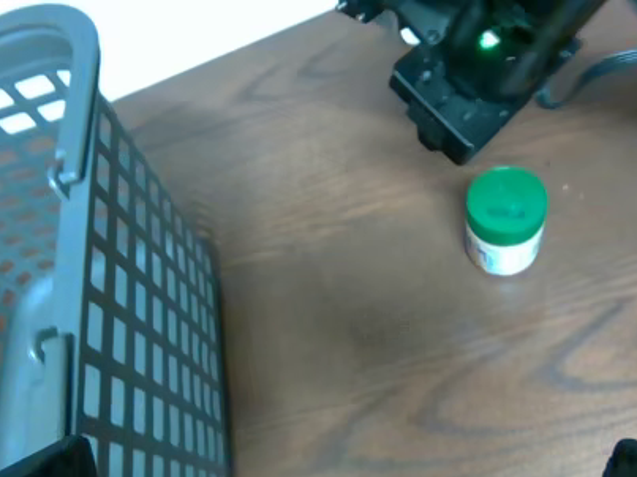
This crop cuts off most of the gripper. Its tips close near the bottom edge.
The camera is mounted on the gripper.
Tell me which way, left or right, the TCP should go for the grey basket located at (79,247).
Left.
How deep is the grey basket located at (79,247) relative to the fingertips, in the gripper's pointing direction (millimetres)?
165 millimetres.
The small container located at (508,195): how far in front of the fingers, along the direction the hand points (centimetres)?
34.0 centimetres.
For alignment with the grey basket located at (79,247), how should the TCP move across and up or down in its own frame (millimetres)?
Left: 135 millimetres and down: 22 millimetres.
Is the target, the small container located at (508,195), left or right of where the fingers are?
Right.
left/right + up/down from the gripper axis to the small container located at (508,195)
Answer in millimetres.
Right: 128 millimetres and down: 46 millimetres.
